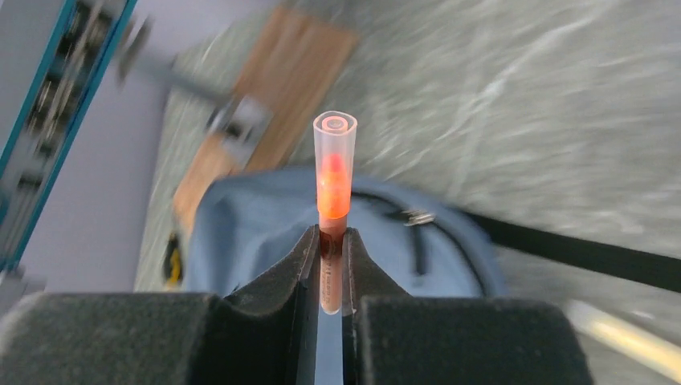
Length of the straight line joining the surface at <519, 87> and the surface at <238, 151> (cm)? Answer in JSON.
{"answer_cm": 43.7}

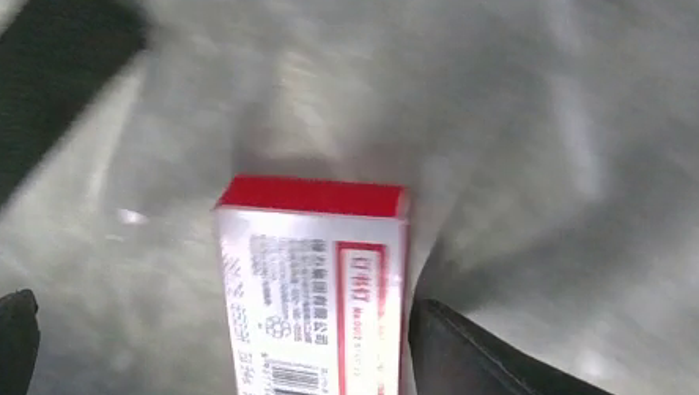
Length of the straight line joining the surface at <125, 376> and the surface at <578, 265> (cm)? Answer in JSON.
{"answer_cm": 12.0}

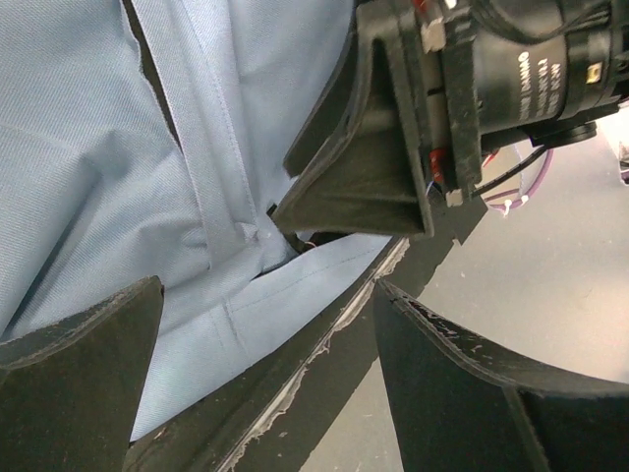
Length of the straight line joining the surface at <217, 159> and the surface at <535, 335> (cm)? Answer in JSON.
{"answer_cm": 45.6}

